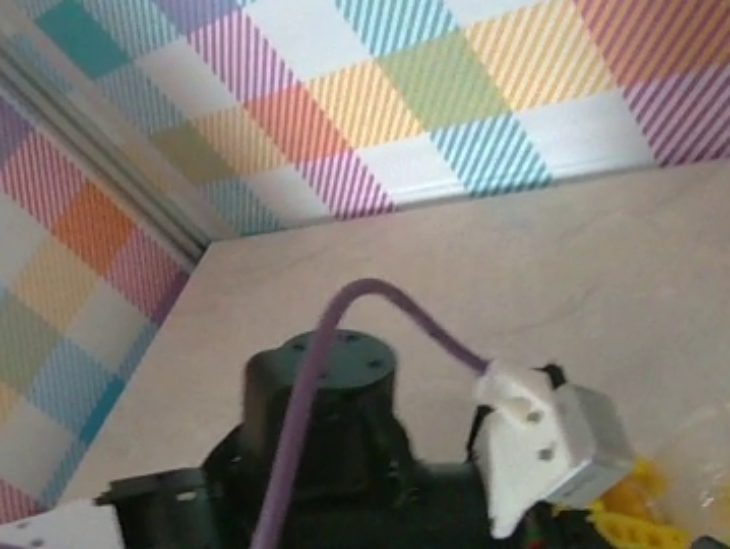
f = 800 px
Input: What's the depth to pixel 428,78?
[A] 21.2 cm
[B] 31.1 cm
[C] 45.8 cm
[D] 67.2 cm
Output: D
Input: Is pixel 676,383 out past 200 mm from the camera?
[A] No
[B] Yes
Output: B
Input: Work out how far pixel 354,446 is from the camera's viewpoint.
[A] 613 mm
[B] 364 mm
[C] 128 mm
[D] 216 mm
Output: B
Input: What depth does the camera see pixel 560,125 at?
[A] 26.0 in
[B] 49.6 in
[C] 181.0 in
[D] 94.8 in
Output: A
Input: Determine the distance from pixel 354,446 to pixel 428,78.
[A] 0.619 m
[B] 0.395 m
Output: B
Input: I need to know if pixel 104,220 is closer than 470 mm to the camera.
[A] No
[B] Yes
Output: A
